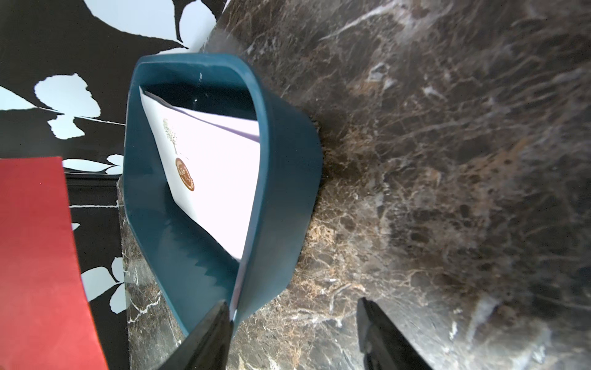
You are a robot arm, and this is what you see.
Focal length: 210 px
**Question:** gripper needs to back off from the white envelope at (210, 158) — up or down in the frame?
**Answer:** down

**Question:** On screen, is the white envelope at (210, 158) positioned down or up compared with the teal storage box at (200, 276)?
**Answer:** up

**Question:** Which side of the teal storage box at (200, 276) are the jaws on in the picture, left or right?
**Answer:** right

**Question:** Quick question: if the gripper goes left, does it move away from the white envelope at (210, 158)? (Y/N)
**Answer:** N

